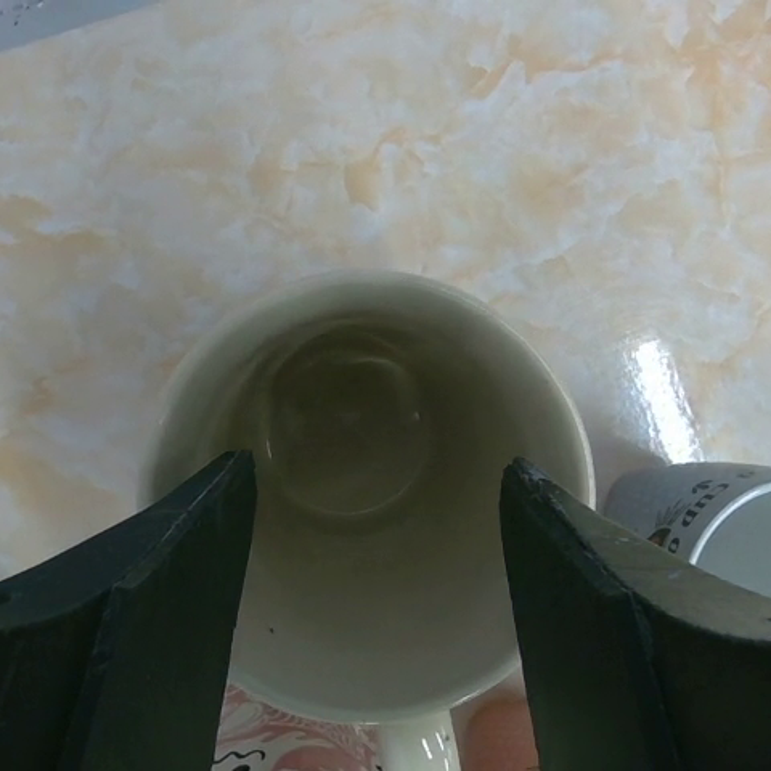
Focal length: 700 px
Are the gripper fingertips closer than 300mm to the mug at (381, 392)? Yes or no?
yes
